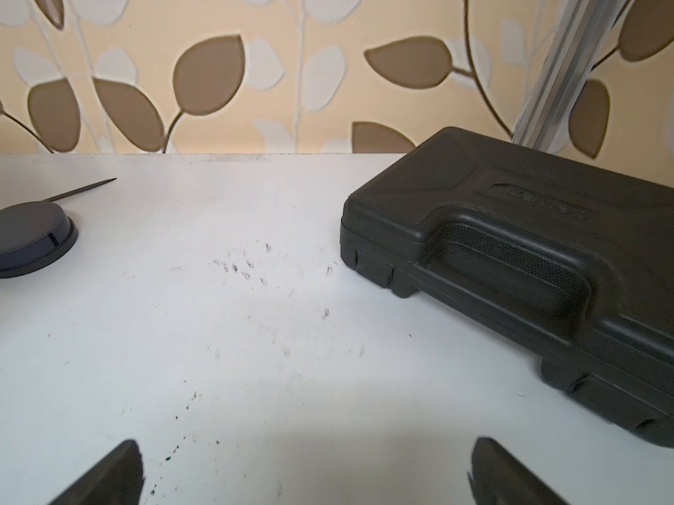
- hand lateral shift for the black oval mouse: 9.5 in left
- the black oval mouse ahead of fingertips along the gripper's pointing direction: 8.1 in
